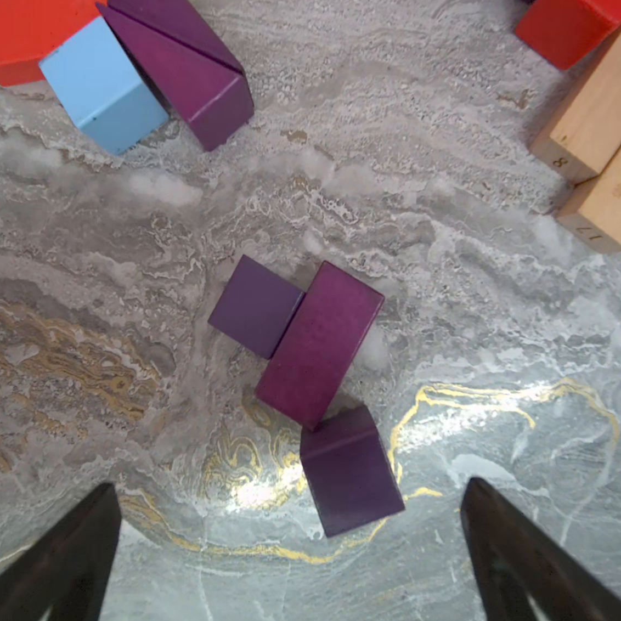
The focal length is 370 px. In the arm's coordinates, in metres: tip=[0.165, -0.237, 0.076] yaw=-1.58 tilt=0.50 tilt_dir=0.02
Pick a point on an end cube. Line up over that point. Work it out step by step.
End cube: pixel (351, 473)
Going straight down, the gripper lands at: (294, 425)
Gap right in the image ≈ 0.020 m
Gap up in the image ≈ -0.011 m
Image right, in the arm's axes = (cos(yaw), sin(yaw)) = (cos(-1.58), sin(-1.58)) = (-0.009, -1.000)
Image up, in the arm's axes = (-sin(yaw), cos(yaw)) = (1.000, -0.009)
Move = gap right × image right + gap up × image up = 0.020 × (-0.009, -1.000) + (-0.011) × (1.000, -0.009) = (-0.011, -0.020) m
Target = tip + move = (0.165, -0.237) + (-0.011, -0.020) = (0.154, -0.257) m
Length of the move = √((-0.011)² + (-0.020)²) = 0.023 m
Lined up already (within 0.02 m)? 0.023 ≥ 0.02, so no
